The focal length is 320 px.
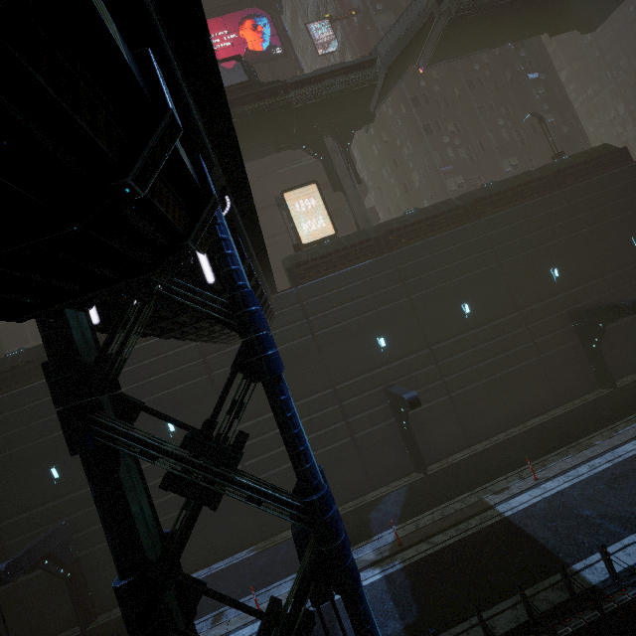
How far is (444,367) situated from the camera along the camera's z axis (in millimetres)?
18141

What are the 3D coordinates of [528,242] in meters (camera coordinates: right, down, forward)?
(12.76, -4.56, 19.31)

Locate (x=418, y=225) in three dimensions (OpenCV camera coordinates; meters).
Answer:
(6.16, -5.67, 19.41)

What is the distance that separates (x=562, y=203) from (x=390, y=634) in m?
23.5

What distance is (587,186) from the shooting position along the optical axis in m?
20.0

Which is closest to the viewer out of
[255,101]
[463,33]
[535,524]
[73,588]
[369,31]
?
[535,524]

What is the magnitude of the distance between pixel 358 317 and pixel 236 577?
13.8 metres

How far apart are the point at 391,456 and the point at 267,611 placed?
1396 cm

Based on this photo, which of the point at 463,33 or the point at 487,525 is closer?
the point at 487,525

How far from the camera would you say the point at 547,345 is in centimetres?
1873

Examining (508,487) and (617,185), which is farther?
(617,185)

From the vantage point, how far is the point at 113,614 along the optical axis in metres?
15.3

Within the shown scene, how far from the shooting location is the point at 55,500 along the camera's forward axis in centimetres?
1630

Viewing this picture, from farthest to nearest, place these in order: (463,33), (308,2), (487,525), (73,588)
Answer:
1. (308,2)
2. (463,33)
3. (73,588)
4. (487,525)

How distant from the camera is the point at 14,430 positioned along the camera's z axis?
53.0ft

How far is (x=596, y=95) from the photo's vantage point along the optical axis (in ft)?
186

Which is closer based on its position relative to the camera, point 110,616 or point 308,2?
point 110,616

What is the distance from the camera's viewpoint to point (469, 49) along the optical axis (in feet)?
84.5

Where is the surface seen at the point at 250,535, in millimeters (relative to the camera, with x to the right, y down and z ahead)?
(-3510, 11362, 16641)

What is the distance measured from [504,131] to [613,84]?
4453cm

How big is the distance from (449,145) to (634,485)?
29.7 metres

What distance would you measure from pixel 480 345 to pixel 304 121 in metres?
18.8

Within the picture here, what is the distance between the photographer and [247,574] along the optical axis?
14.3m
